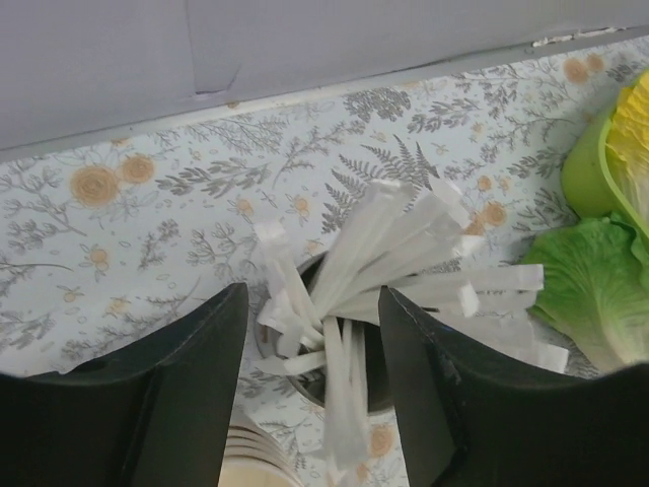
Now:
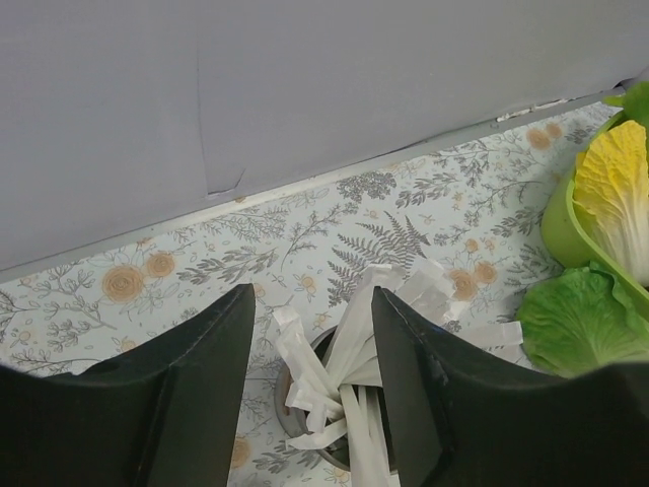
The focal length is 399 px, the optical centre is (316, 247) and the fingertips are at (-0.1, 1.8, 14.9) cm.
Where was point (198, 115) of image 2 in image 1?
out of view
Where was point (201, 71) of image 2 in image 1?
out of view
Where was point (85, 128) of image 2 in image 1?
out of view
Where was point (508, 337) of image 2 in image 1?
[526, 281]
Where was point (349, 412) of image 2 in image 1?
[330, 347]
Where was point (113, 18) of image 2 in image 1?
out of view
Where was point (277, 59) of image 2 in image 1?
out of view
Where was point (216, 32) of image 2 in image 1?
out of view
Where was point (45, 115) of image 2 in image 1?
out of view
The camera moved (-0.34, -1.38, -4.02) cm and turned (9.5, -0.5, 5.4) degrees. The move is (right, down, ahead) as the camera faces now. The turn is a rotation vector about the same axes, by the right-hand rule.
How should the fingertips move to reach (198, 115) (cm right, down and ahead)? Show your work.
Same point in image 1: out of view, so can't triangulate
Depth ≈ 33.4 cm
Right of the camera = (x - centre x) · depth / focal length = (198 - 316) · 33.4 / 399 = -9.9 cm
Down from the camera = (y - centre y) · depth / focal length = (115 - 247) · 33.4 / 399 = -11.0 cm
From the fingertips = (right, down, depth) - fingertips = (-9.9, -11.0, 33.4) - (-0.1, 1.8, 14.9) = (-9.8, -12.8, 18.5) cm
Between the fingers? no
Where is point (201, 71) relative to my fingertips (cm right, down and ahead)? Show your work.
Same point in image 1: out of view, so can't triangulate
Depth ≈ 29.3 cm
Right of the camera = (x - centre x) · depth / focal length = (201 - 316) · 29.3 / 399 = -8.4 cm
Down from the camera = (y - centre y) · depth / focal length = (71 - 247) · 29.3 / 399 = -12.9 cm
From the fingertips = (right, down, depth) - fingertips = (-8.4, -12.9, 29.3) - (-0.1, 1.8, 14.9) = (-8.3, -14.7, 14.4) cm
Between the fingers? no
